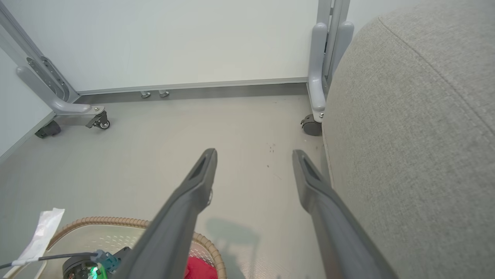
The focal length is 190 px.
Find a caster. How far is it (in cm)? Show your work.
Pixel: (311, 126)
Opposite edges: (304, 119), (319, 135)
Size in the image = sqrt((319 - 304)**2 + (135 - 119)**2) = 22 px
True size ~ 6.3 cm
Distance = focal length * true size / size in the image = 190 * 6.3 / 22 = 54.4 cm
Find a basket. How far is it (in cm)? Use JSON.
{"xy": [107, 233], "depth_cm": 30.5}
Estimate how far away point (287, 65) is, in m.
0.605
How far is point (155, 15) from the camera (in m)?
0.535
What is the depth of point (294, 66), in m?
0.604
